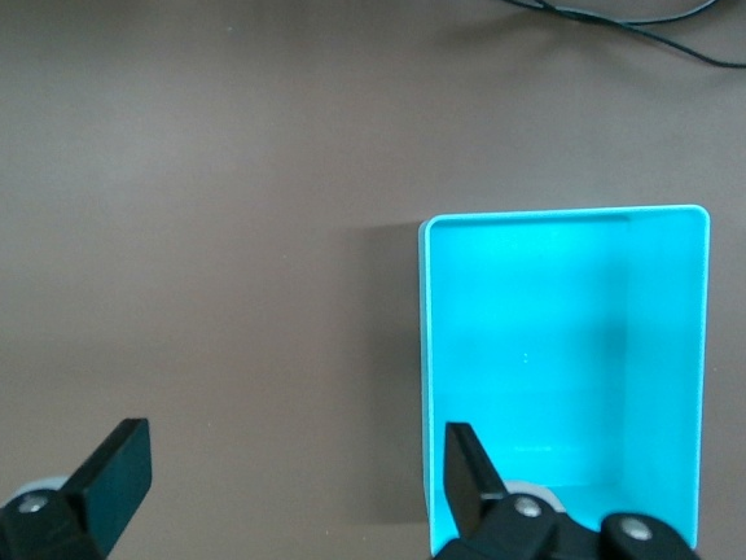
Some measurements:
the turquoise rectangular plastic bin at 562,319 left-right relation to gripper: right
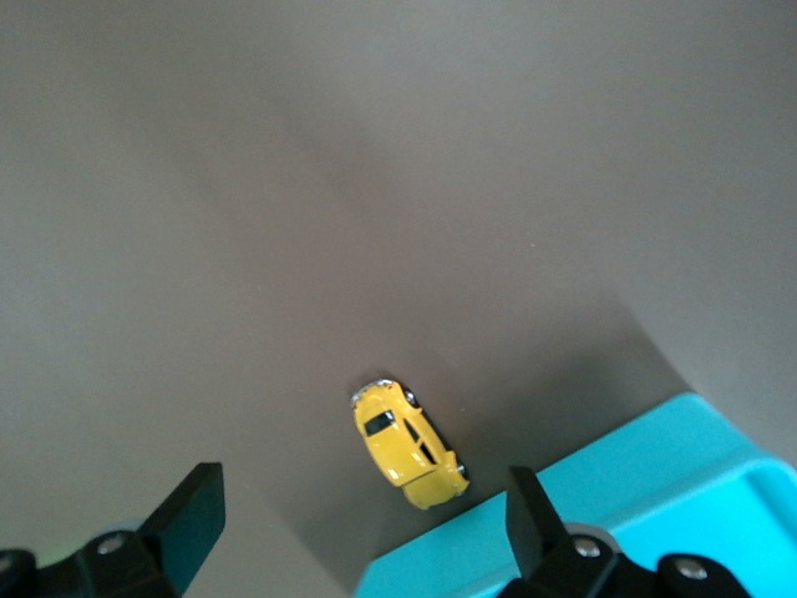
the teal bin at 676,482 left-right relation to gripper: right
